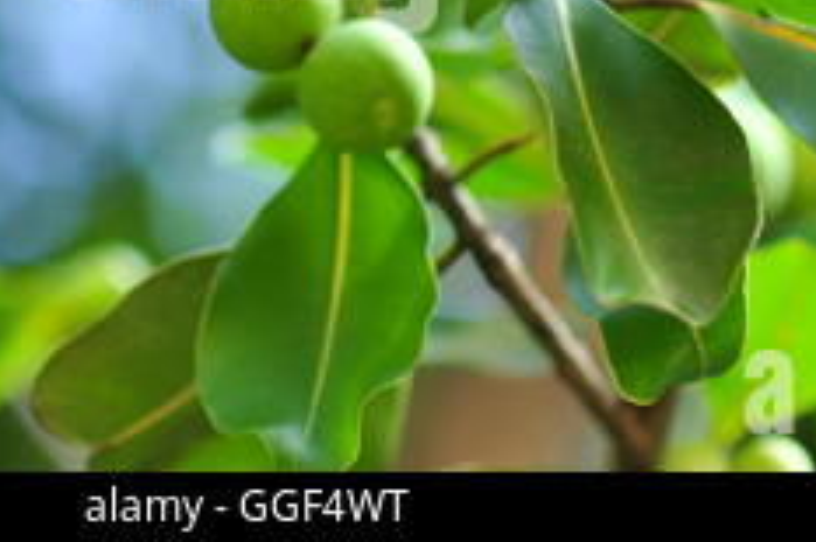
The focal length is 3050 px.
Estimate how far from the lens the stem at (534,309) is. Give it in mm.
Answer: 666mm.
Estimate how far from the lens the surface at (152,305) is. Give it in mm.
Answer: 683mm.
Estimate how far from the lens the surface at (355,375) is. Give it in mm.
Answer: 634mm.
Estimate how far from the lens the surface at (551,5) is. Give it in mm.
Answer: 631mm.
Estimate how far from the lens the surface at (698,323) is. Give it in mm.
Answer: 599mm.
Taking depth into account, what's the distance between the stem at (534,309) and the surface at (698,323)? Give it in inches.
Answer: 2.9in.
